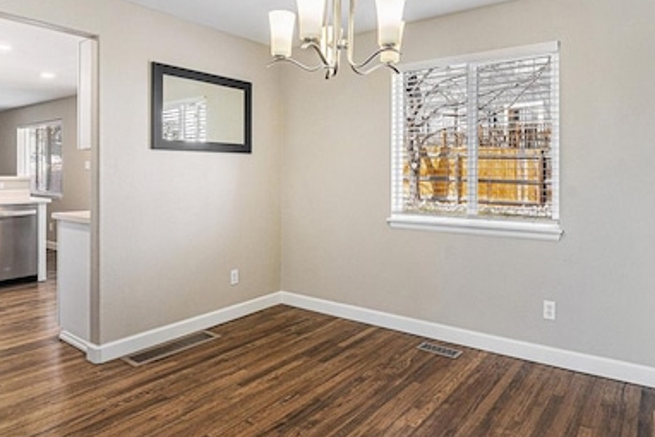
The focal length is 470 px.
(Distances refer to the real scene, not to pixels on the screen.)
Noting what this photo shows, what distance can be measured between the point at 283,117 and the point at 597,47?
268 centimetres

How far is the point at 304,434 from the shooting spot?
2.43 meters

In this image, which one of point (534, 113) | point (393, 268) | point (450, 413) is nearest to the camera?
point (450, 413)

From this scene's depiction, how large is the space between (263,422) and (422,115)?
243 centimetres

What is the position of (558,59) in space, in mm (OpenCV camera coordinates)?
(1545, -1076, 3008)

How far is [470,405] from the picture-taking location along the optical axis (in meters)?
2.70

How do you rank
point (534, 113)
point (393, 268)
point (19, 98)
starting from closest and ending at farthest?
1. point (534, 113)
2. point (393, 268)
3. point (19, 98)

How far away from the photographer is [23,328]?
4.01 meters

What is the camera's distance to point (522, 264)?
3254mm

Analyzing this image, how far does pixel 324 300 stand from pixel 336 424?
1835 millimetres

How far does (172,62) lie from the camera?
3.54 meters

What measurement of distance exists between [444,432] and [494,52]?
244cm

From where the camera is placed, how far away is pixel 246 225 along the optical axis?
4273 millimetres

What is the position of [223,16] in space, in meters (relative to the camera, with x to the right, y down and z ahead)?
(-0.80, -1.57, 3.49)

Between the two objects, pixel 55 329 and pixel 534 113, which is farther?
pixel 55 329

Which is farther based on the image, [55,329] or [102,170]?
[55,329]

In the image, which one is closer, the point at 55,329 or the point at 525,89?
the point at 525,89

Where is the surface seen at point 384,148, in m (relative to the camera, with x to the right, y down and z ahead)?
(0.48, -0.60, 3.81)

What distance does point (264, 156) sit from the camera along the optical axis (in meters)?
4.37

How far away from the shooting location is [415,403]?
2.73 m

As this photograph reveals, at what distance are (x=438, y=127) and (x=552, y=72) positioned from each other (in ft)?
2.97

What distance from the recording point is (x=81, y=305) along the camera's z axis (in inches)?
138

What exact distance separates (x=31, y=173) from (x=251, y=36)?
646 centimetres
